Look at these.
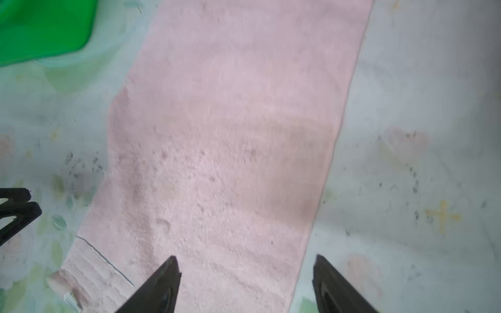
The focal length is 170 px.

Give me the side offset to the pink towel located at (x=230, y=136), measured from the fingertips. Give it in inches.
0.6 in left
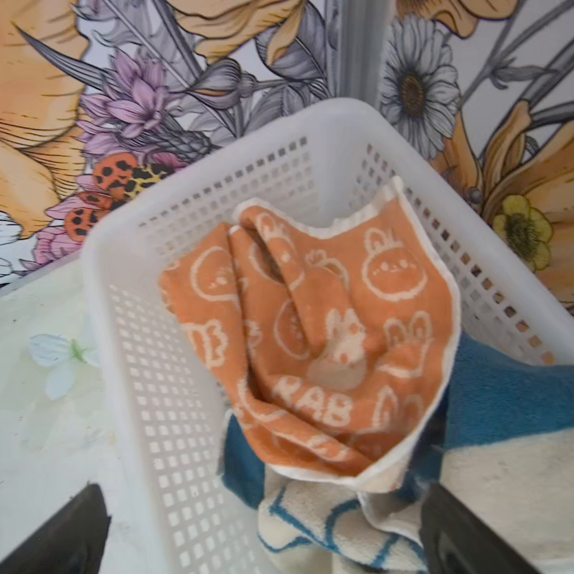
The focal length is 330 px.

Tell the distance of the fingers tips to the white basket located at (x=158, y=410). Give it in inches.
about 6.4 in
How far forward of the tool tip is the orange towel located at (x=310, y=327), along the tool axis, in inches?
about 6.5 in
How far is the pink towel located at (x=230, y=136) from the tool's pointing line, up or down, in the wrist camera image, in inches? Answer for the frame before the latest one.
0.8 in up
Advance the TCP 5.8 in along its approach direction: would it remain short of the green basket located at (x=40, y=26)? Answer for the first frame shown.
yes
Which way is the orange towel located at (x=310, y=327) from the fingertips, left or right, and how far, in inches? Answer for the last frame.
1.6 in right
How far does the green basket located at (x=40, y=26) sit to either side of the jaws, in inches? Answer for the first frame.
11.8 in left
